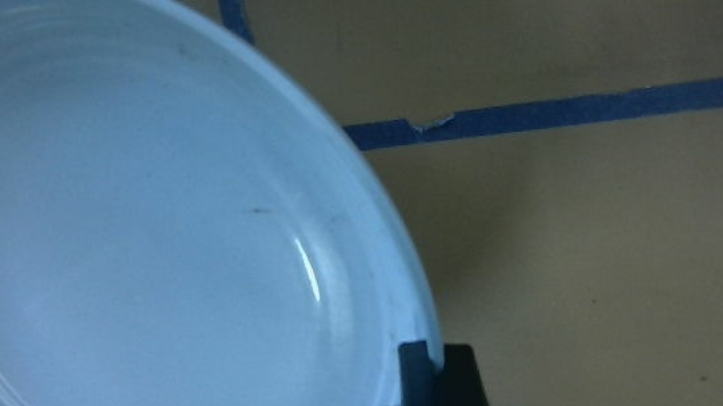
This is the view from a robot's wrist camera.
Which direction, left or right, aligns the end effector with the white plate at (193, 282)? left
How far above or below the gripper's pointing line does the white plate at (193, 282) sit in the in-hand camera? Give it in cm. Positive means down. -2.1
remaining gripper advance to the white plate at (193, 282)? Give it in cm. 1.8
